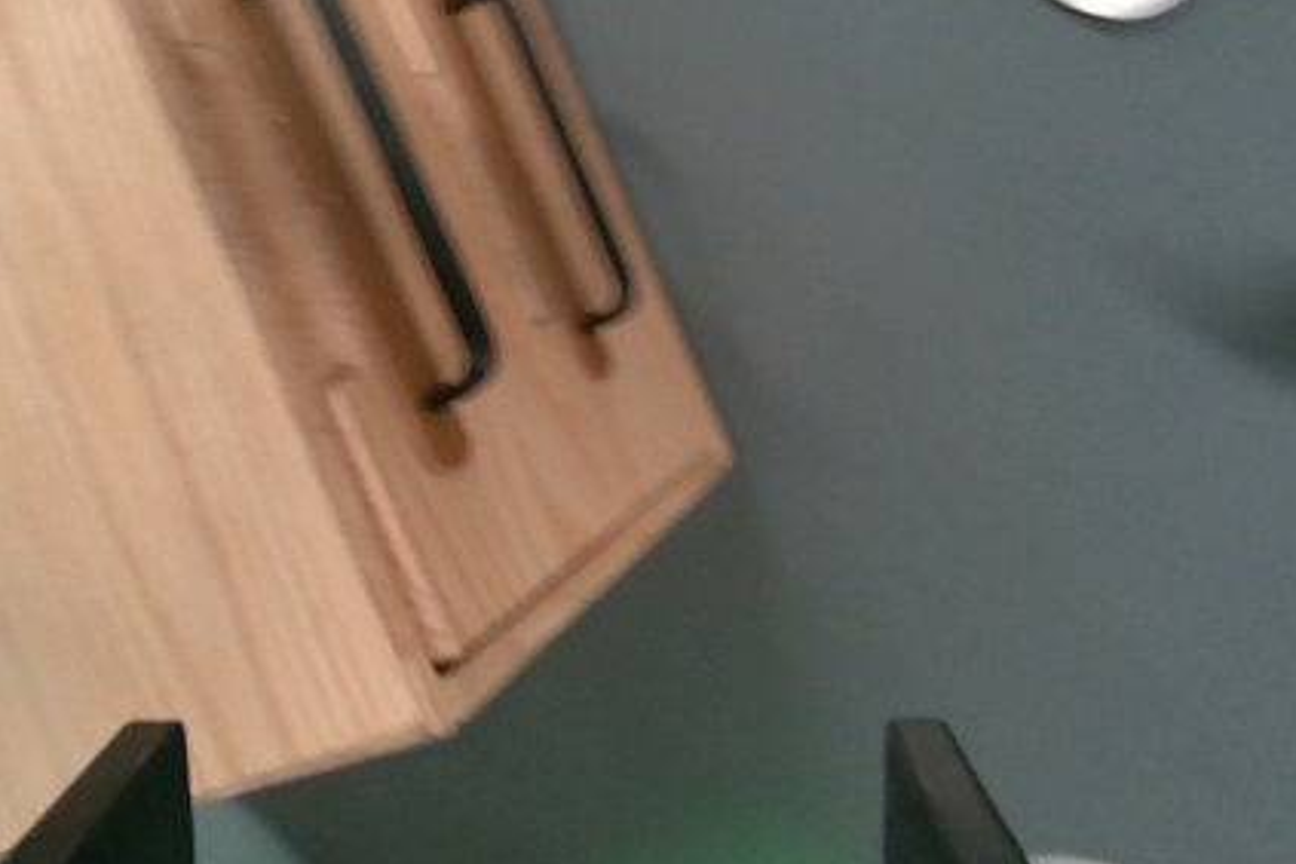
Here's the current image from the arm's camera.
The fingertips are 49.7 cm off the table.
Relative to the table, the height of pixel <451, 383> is 26.9 cm.
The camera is 62.4 cm above the table.
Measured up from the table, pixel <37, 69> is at 34.2 cm.
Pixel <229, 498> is 34.3 cm above the table.
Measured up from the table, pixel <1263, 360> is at 0.0 cm.
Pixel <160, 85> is 33.8 cm above the table.
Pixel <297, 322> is 32.4 cm above the table.
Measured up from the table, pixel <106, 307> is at 34.2 cm.
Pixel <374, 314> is 28.3 cm above the table.
